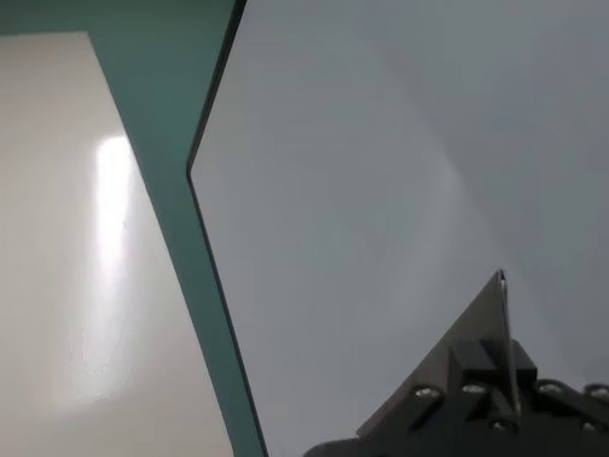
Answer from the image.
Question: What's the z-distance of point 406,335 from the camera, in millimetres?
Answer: 472 mm.

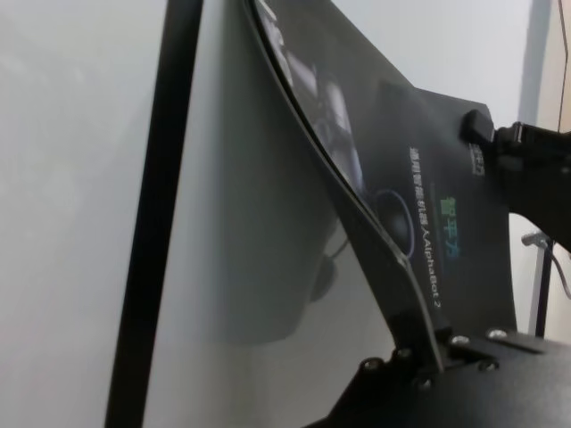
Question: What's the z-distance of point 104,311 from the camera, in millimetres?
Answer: 224 mm.

